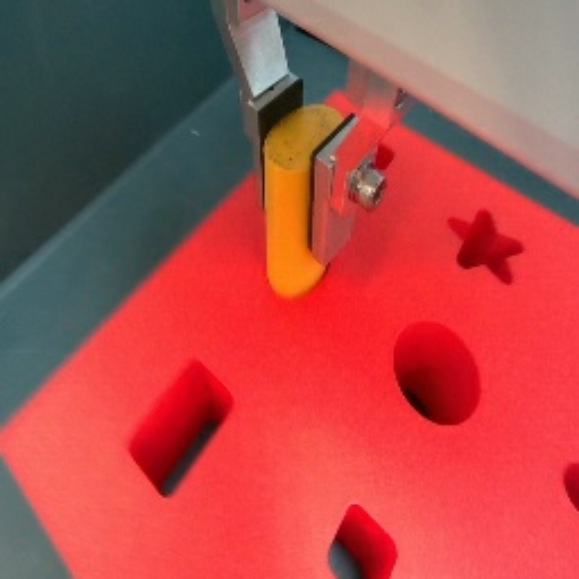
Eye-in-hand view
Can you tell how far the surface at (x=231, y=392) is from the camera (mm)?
Maybe 137 mm.
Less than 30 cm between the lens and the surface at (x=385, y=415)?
yes
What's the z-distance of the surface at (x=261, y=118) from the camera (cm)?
Approximately 12.4 cm.
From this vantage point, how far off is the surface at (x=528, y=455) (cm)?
That's 13.0 cm.
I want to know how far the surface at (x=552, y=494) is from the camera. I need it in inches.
Its depth is about 4.9 in.
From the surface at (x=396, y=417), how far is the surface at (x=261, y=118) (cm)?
Around 9.7 cm.
